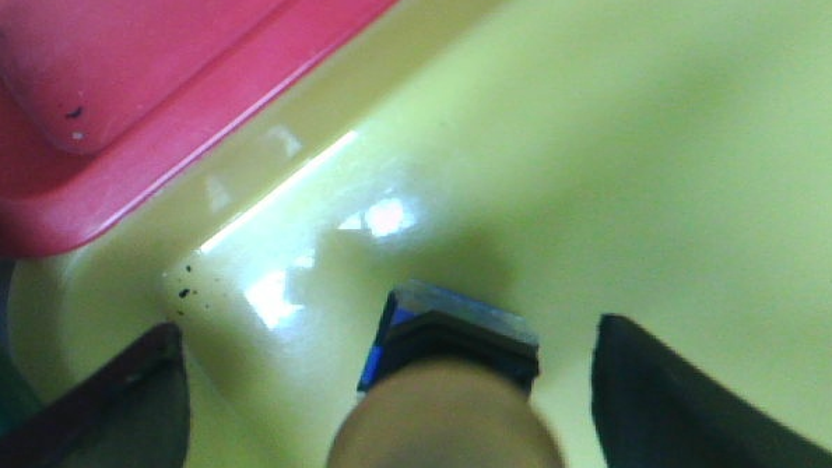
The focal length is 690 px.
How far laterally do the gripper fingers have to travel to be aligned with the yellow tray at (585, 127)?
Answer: 0.047 metres right
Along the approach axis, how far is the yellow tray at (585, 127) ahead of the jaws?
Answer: 0.071 metres
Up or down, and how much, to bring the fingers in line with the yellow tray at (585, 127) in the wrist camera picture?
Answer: 0.023 metres up
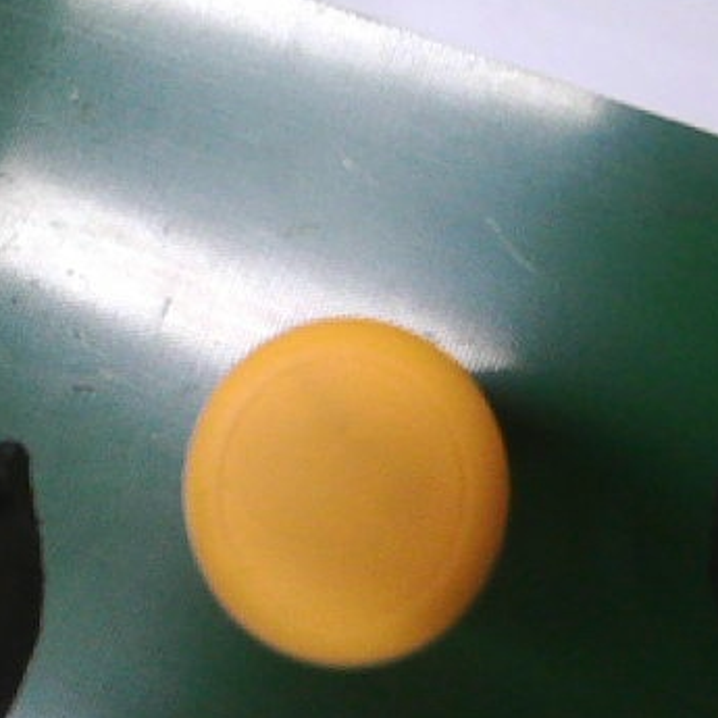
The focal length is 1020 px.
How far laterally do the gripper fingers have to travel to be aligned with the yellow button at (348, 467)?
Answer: 0.006 metres left
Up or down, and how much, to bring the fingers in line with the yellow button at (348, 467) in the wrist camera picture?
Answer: 0.004 metres up
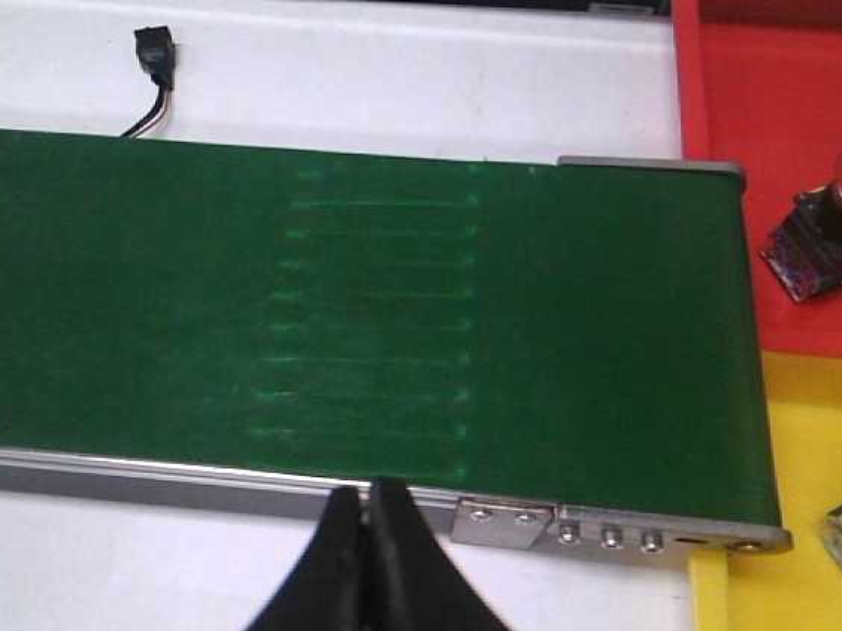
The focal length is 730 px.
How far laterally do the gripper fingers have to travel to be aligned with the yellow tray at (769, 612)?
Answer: 0.161 metres right
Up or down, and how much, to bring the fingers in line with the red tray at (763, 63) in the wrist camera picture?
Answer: 0.071 metres up
